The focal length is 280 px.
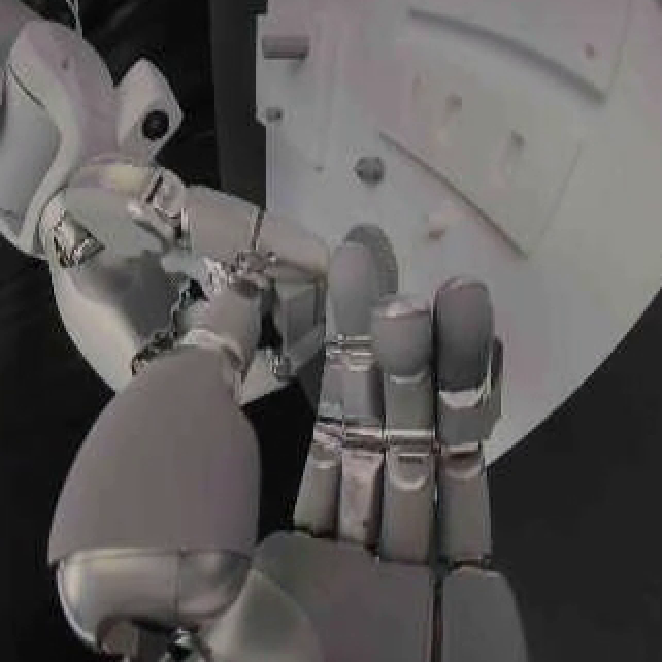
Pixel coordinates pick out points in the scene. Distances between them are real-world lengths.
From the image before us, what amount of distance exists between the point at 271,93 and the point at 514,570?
403 millimetres

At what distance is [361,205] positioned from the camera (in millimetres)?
217

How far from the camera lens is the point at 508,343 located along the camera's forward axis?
0.460 feet

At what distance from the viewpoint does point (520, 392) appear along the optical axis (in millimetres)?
138

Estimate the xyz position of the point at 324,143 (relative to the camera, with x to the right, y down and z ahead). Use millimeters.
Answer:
(-2, -132, 230)

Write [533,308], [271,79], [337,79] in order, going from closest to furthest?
1. [533,308]
2. [337,79]
3. [271,79]

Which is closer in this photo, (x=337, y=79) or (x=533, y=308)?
(x=533, y=308)

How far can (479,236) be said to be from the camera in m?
0.139

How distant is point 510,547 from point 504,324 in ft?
0.419

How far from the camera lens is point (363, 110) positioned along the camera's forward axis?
0.180 meters

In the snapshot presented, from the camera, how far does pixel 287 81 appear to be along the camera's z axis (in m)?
0.231

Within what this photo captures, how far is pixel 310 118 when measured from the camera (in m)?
0.225

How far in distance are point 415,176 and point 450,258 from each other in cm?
4.5

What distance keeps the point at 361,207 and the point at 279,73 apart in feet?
0.480

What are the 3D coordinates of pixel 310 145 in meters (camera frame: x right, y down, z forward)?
(-0.015, -0.138, 0.242)

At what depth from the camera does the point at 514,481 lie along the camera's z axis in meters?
0.149

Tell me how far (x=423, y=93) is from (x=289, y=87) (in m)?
0.153

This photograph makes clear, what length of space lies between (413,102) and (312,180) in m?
0.140

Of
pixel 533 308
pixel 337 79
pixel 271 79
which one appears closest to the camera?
pixel 533 308

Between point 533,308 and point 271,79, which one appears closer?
point 533,308

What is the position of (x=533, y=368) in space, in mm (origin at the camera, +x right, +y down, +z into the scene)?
(107, 12, 128)

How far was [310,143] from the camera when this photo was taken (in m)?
0.241

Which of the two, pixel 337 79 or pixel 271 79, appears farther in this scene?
pixel 271 79
